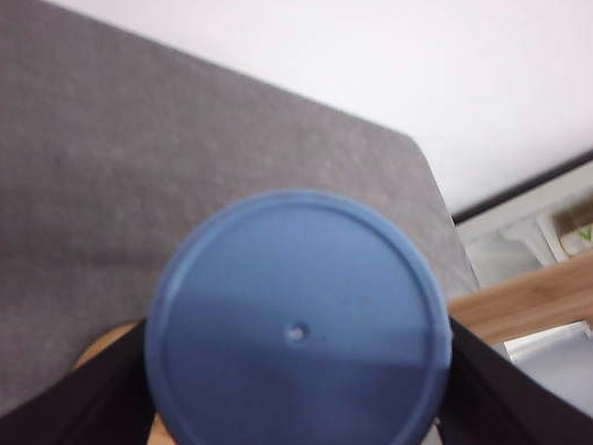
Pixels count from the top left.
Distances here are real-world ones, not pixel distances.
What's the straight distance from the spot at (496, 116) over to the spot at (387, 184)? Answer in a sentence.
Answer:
The spot at (496, 116) and the spot at (387, 184) are 35.4 centimetres apart.
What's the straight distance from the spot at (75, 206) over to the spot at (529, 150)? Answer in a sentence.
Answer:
The spot at (75, 206) and the spot at (529, 150) are 116.4 centimetres apart.
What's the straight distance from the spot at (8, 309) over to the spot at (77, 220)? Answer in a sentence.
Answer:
The spot at (8, 309) and the spot at (77, 220) are 9.1 centimetres apart.
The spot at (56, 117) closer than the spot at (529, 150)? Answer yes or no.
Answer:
Yes
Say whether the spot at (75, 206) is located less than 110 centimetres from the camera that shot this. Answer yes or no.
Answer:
Yes
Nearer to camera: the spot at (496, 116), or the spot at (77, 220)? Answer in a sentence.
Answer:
Of the spot at (496, 116) and the spot at (77, 220), nearest the camera position is the spot at (77, 220).
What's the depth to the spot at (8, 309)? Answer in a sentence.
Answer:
Along the camera's viewing axis, the spot at (8, 309) is 35.6 centimetres out.
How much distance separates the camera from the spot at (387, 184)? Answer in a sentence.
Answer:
Looking through the camera, the spot at (387, 184) is about 86.1 centimetres away.
